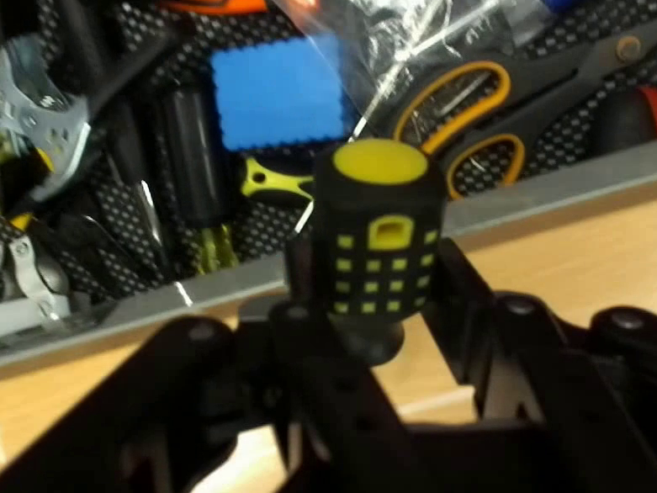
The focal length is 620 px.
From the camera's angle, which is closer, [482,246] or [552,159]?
[482,246]

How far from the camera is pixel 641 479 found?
76 millimetres

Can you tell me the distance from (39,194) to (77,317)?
0.070 meters

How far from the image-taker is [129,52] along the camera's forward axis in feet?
1.022

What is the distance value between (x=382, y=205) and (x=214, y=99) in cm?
19.9

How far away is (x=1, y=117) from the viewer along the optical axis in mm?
315

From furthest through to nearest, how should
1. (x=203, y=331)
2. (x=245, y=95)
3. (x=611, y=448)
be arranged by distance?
(x=245, y=95)
(x=203, y=331)
(x=611, y=448)

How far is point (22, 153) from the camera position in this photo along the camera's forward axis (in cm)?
32.3

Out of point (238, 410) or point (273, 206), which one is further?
point (273, 206)

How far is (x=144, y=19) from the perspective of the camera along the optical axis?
31.7 cm

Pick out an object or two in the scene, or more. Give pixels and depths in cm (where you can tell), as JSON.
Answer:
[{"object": "clear plastic bag", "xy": [400, 18]}, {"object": "screwdriver", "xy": [377, 236], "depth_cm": 14.3}]

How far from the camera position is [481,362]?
14.0cm

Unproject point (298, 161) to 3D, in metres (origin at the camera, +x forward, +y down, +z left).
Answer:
(0.321, -0.044, 0.016)

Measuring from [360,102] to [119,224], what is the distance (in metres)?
0.153

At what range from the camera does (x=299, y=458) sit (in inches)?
3.77

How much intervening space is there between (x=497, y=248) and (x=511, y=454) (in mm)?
147

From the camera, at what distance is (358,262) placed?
0.147 meters

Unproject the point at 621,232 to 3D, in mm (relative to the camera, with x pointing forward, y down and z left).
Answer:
(227, -5, -104)
